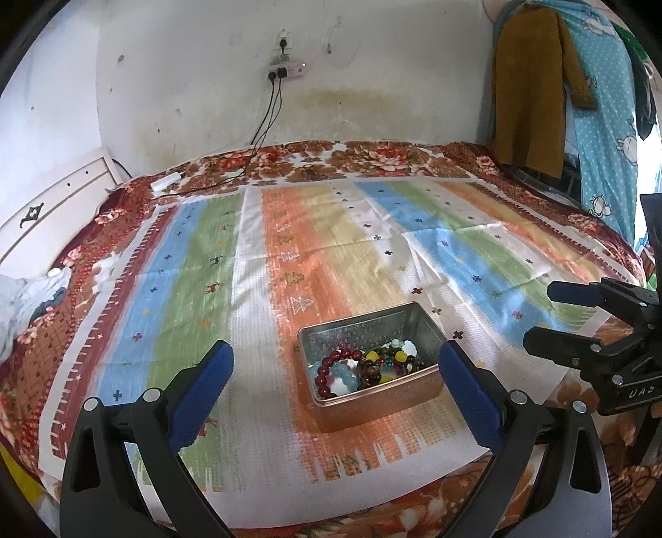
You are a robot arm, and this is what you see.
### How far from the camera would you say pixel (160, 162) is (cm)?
93.7 centimeters

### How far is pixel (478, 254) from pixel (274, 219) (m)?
0.491 meters

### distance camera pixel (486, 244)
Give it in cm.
52.8 centimeters

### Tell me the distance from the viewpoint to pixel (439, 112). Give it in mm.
1083 millimeters

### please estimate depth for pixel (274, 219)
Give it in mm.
618 millimeters

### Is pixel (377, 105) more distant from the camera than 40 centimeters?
Yes

